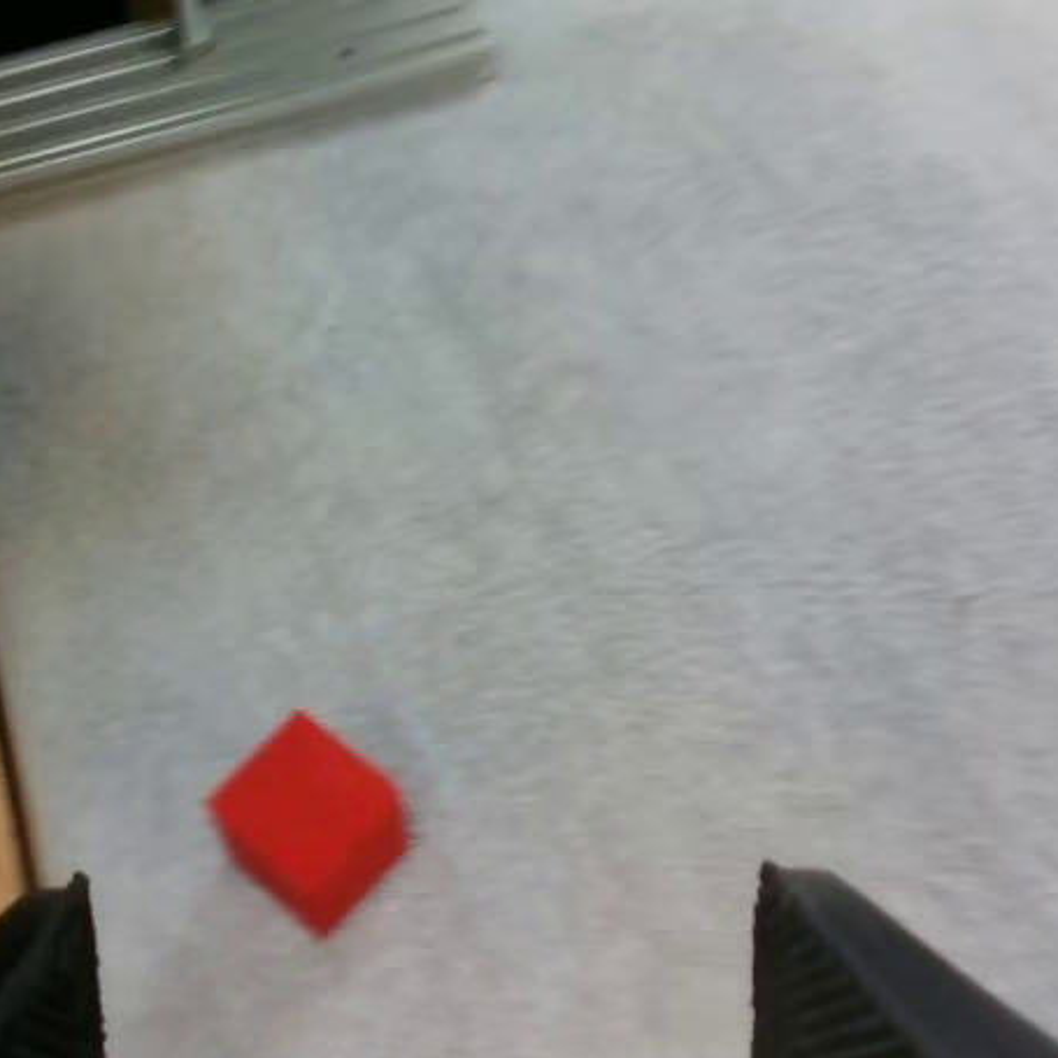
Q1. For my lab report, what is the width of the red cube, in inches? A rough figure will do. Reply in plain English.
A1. That'd be about 2 inches.

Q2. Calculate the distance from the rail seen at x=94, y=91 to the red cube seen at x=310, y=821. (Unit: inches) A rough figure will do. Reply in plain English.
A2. Approximately 14 inches.

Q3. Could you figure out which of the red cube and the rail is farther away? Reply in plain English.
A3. That would be the rail.

